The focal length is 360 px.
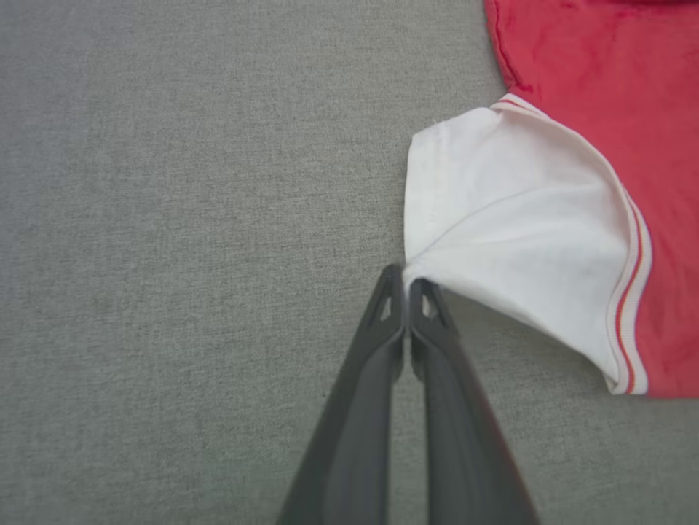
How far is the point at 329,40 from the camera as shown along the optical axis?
202 mm

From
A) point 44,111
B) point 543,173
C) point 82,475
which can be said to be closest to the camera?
point 82,475

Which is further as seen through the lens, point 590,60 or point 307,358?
point 590,60

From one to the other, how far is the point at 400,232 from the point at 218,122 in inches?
4.07

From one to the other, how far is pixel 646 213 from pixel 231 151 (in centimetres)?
20.0

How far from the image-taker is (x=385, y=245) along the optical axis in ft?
0.508

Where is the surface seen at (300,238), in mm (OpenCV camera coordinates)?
(-20, -10, 156)

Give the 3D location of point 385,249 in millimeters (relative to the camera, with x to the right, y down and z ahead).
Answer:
(16, -6, 154)

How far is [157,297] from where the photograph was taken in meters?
0.148

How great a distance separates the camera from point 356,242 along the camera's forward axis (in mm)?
155

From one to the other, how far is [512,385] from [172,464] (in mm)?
127

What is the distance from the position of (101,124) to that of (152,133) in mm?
27

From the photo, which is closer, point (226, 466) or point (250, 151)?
point (226, 466)

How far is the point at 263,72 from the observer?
190 millimetres

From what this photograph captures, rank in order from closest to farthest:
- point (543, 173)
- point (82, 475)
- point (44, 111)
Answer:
point (82, 475), point (543, 173), point (44, 111)

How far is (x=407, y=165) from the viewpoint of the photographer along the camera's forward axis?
17.0 centimetres

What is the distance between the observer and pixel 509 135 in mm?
165

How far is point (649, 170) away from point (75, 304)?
0.267m

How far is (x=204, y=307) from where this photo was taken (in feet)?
0.482

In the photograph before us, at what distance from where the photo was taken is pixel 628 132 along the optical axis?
0.557ft

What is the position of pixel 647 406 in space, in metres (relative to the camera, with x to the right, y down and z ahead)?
(0.123, 0.060, 0.131)
